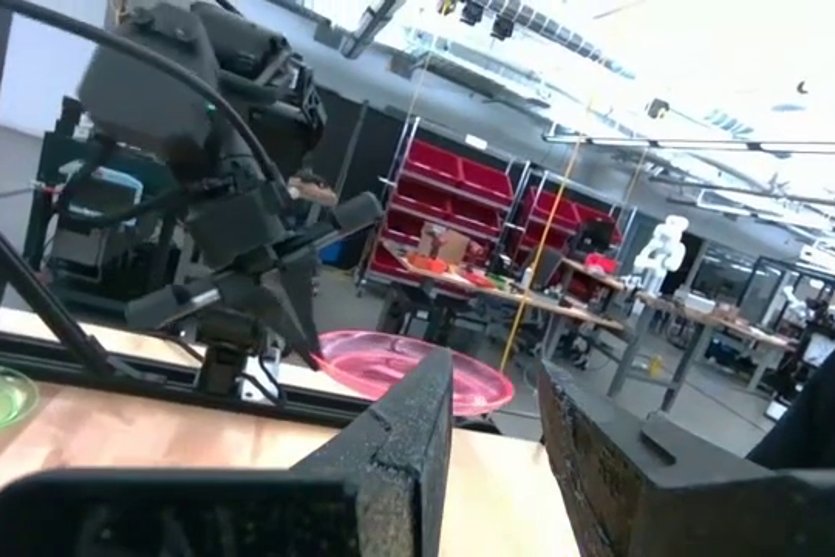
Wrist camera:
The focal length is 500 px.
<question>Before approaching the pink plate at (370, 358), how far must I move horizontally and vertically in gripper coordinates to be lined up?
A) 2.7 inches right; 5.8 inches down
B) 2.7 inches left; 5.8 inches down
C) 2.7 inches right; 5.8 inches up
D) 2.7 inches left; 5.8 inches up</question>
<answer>B</answer>
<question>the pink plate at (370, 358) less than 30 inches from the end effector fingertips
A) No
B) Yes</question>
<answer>B</answer>
